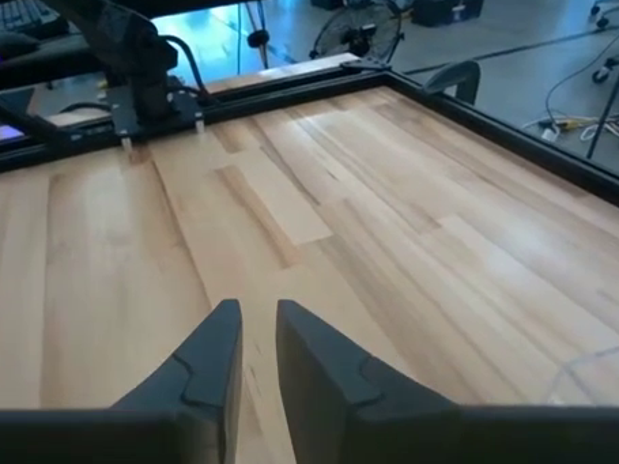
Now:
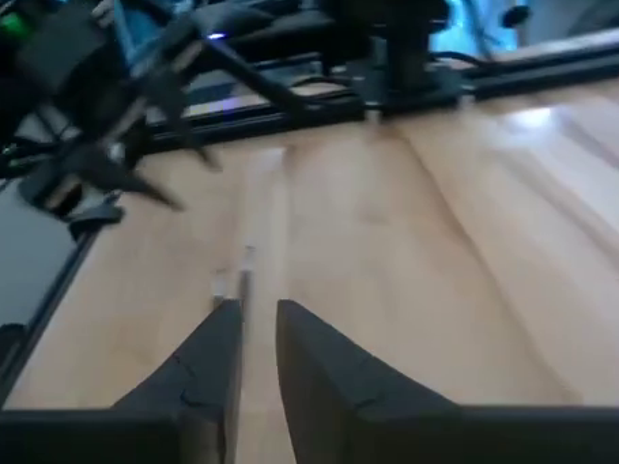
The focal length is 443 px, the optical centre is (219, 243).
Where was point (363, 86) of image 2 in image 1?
[118, 115]
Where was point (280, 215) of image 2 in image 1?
[42, 246]
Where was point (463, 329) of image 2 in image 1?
[174, 323]
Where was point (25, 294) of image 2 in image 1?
out of view
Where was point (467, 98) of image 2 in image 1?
[200, 123]
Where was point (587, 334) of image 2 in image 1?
[250, 309]
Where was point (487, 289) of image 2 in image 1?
[194, 287]
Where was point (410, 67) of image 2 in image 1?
[152, 98]
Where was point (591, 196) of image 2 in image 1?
[270, 203]
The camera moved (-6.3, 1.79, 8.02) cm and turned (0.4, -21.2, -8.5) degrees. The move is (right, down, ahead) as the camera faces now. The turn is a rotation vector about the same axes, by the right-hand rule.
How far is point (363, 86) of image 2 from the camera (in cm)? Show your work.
In image 1: (118, 115)
Lens distortion: small
Without the rotation = (118, 115) rotated by (-0.4, 21.2, 8.5) degrees = (303, 118)
Parallax in x = 303 - 363 = -60 px
Pixels from centre = 303 - 219 = 84 px
Depth = (focal length * move right - pixels from centre * move ahead) / parallax = (443 * (-6.3) - 84 * 8.02) / (-60) = (-2790.9 - 673.68) / (-60) = -3464.58 / (-60) = 57.7 cm
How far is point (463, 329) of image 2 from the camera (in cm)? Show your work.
In image 1: (174, 323)
Lens distortion: small
Without the rotation = (174, 323) rotated by (-0.4, 21.2, 8.5) degrees = (328, 333)
Parallax in x = 328 - 463 = -135 px
Pixels from centre = 328 - 219 = 109 px
Depth = (focal length * move right - pixels from centre * move ahead) / parallax = (443 * (-6.3) - 109 * 8.02) / (-135) = (-2790.9 - 874.18) / (-135) = -3665.08 / (-135) = 27.1 cm
